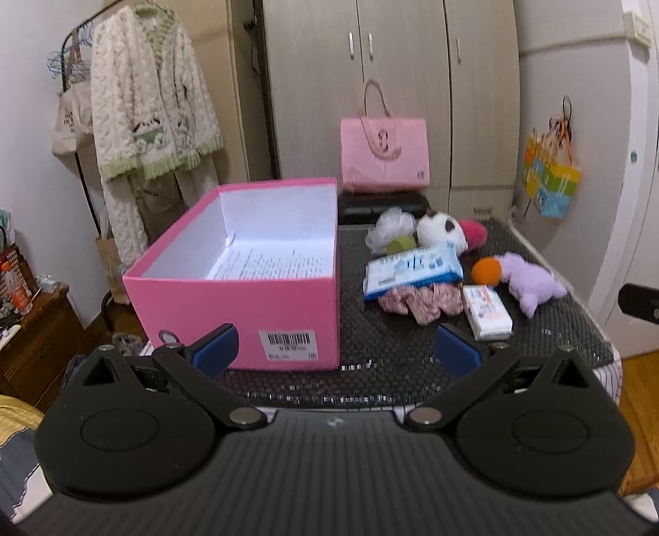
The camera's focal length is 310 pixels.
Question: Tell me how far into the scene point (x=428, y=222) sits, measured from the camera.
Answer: 43.5 cm

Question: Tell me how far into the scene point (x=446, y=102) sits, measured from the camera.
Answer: 105.5 cm

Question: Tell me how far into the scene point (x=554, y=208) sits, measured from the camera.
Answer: 83.7 cm

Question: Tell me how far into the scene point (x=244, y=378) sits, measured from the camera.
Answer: 28.3 cm

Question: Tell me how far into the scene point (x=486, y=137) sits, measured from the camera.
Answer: 111.8 cm

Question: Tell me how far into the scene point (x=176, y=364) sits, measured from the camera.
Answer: 7.9 cm

